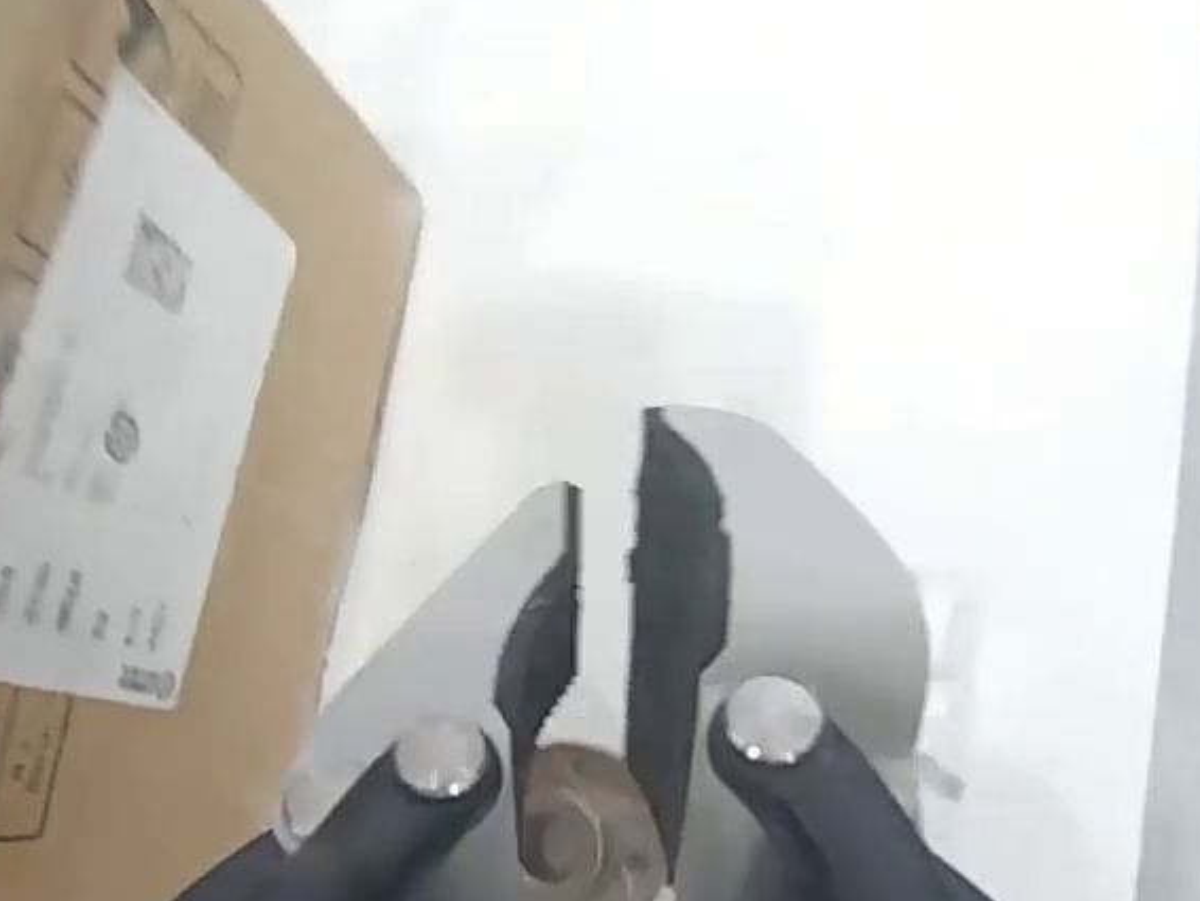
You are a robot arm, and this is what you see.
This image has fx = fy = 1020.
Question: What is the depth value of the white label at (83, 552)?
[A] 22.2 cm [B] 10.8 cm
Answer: A

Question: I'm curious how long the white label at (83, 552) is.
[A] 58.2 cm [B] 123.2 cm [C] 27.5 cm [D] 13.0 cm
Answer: D

